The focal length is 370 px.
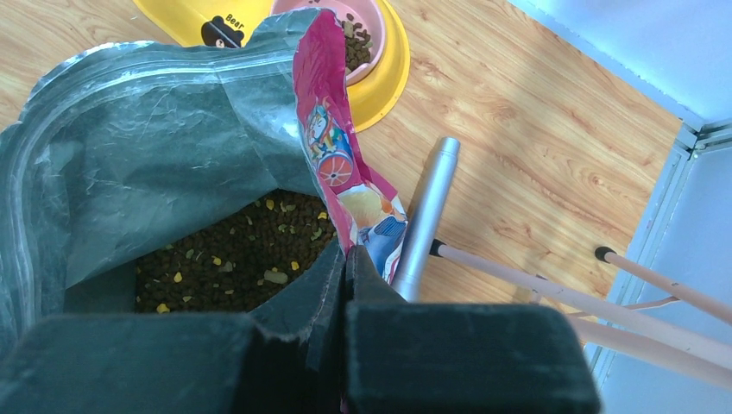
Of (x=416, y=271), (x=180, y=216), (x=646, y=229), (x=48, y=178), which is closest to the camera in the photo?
(x=48, y=178)

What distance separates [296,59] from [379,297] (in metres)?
0.100

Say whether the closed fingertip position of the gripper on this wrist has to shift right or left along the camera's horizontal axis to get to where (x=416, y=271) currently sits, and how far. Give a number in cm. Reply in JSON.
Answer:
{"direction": "right", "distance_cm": 6.6}

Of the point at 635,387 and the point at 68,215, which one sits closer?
the point at 68,215

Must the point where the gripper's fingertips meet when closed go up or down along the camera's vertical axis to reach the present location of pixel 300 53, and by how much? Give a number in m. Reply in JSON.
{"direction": "up", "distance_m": 0.077}

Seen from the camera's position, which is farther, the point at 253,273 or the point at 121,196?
the point at 253,273

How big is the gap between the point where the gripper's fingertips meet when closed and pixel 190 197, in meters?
0.130

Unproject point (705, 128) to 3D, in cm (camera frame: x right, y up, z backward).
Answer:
(51.8, 11.5, -55.3)

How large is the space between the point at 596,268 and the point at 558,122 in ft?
0.661

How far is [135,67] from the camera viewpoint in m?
0.158

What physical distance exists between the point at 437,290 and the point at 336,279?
1.199ft

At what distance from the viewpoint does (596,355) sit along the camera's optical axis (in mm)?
497

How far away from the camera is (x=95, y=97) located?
15.7 centimetres

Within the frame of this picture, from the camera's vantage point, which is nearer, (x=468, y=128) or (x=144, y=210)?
(x=144, y=210)

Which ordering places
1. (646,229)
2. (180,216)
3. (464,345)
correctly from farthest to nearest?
(646,229) > (180,216) > (464,345)

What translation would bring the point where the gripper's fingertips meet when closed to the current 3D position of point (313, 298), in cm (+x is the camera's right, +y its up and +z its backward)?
(-0.6, -0.5, 6.0)

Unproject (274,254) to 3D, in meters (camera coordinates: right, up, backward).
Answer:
(-0.079, -0.044, -0.335)

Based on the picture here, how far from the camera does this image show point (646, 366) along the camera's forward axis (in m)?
0.483

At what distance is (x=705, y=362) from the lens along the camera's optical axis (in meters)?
0.225

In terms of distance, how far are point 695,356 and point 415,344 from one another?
29.9cm

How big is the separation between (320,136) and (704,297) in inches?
13.34

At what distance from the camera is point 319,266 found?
116 millimetres

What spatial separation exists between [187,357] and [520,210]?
0.495 meters

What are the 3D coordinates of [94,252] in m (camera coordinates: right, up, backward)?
(-0.145, -0.026, -0.198)

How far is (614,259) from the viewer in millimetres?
443

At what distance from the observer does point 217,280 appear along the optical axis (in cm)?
32.1

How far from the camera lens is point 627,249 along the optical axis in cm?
49.7
